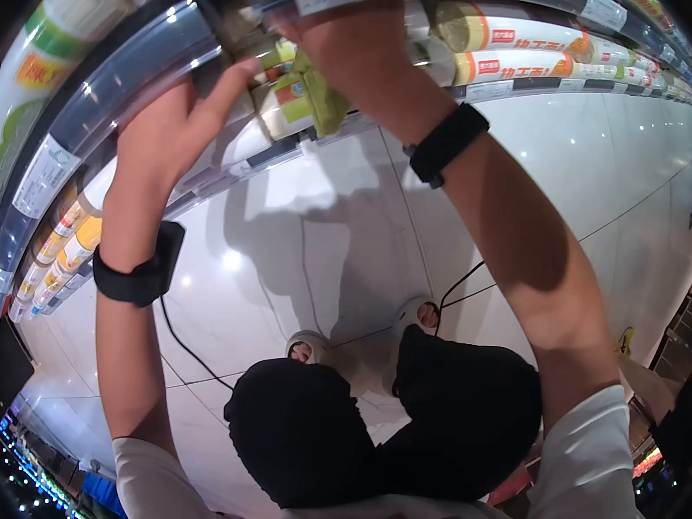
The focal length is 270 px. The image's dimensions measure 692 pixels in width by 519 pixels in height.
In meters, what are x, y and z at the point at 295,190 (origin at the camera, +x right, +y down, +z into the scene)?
(-0.098, -0.136, 0.504)

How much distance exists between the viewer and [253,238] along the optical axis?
53.2 cm

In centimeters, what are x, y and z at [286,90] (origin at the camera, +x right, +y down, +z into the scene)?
(-6.2, -17.6, 23.3)

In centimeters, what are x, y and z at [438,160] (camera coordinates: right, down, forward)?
(6.2, -6.7, 16.3)

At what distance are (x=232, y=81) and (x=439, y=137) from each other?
0.479ft

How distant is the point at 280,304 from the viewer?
1.937 ft

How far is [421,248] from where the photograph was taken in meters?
0.563

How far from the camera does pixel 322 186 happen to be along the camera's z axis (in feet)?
1.665

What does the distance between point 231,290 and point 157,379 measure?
394 millimetres

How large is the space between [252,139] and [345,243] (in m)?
0.323

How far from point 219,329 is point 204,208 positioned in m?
0.309

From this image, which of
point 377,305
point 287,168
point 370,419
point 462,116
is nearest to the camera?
point 462,116

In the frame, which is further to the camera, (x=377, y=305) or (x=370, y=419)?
(x=370, y=419)

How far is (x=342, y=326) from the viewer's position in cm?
61.5

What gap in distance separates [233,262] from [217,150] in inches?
13.44

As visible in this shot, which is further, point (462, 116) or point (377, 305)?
point (377, 305)

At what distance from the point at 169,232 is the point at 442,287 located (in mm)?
564

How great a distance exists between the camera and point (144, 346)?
0.168 metres

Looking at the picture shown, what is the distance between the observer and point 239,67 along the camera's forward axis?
0.141m

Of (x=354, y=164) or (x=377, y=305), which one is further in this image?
(x=377, y=305)

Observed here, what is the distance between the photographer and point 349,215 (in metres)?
0.529

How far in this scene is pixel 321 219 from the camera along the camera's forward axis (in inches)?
20.79

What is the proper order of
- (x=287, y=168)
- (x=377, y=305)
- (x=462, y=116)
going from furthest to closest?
(x=377, y=305) > (x=287, y=168) > (x=462, y=116)
